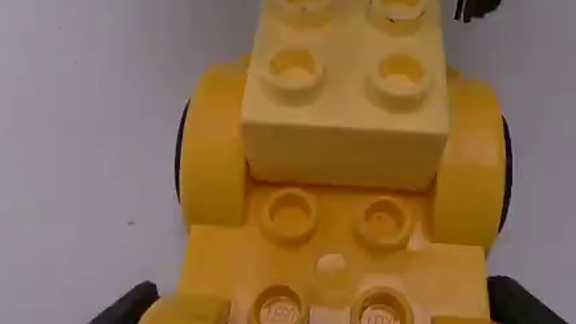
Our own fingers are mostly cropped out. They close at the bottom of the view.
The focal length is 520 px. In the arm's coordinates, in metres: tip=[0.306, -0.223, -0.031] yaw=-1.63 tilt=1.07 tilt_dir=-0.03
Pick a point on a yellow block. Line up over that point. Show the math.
Yellow block: at (346, 97)
Going straight down, the gripper lands at: (323, 308)
Offset right in the picture ~ 0.006 m
Offset up in the picture ~ 0.023 m
Picture right, in the arm's axes = (cos(yaw), sin(yaw)) = (cos(-1.63), sin(-1.63)) = (-0.059, -0.998)
Picture up, in the arm's axes = (-sin(yaw), cos(yaw)) = (0.998, -0.059)
Move = offset right * picture right + offset up * picture up = 0.006 * (-0.059, -0.998) + 0.023 * (0.998, -0.059) = (0.023, -0.007) m
New position = tip + move = (0.306, -0.223) + (0.023, -0.007) = (0.329, -0.230) m
Distance to move = sqrt(0.023**2 + (-0.007)**2) = 0.024 m
Lined up already (within 0.02 m)? 0.024 >= 0.02, so no
